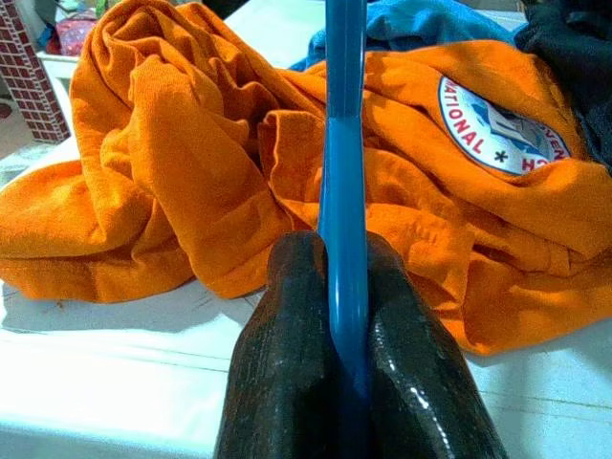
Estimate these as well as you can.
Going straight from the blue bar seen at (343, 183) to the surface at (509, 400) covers 10.8 centimetres.
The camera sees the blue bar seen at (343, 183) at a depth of 8.2 centimetres.
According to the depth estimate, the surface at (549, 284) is 15.8 centimetres from the camera.
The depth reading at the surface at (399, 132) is 17.4 centimetres.
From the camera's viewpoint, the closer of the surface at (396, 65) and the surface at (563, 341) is the surface at (563, 341).
